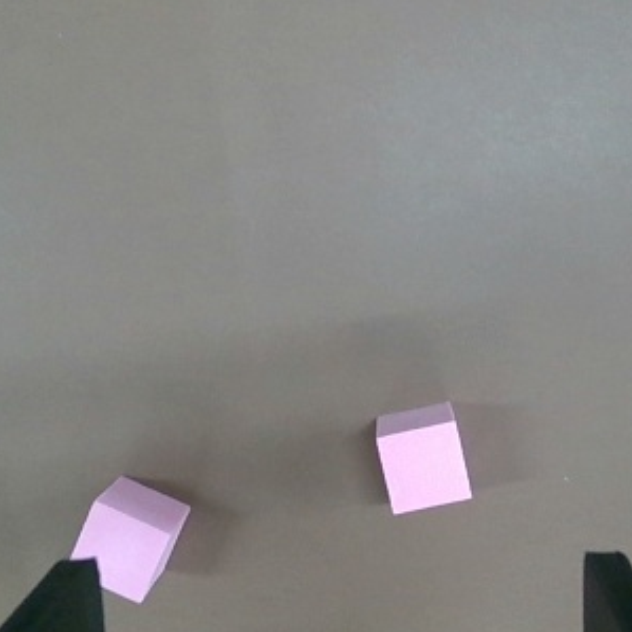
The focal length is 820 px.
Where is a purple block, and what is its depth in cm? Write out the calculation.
Pixel: (132, 527)
Opposite edges: (87, 521), (167, 555)
Size in pixels = sqrt((167 - 87)^2 + (555 - 521)^2) = 87 px
True size: about 6.5 cm
Distance from the camera = focal length * true size / size in pixels = 820 * 6.5 / 87 = 61.3 cm
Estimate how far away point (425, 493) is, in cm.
60.5
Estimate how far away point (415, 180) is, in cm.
64.9
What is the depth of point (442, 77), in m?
0.643
